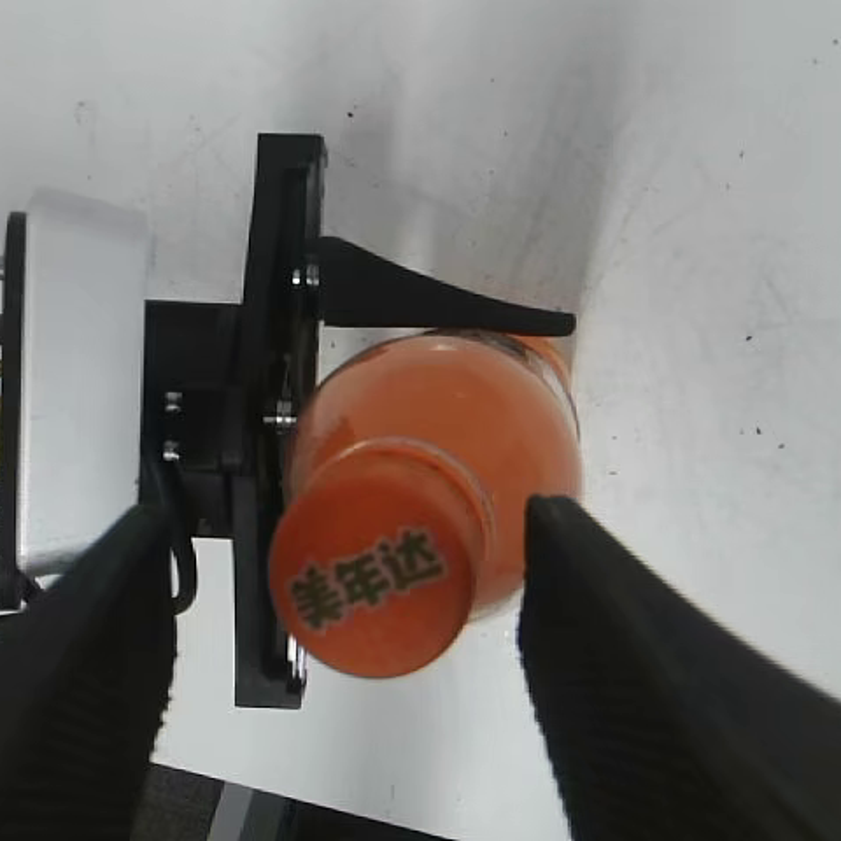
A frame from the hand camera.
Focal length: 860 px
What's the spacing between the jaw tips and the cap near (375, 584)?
0.4 inches
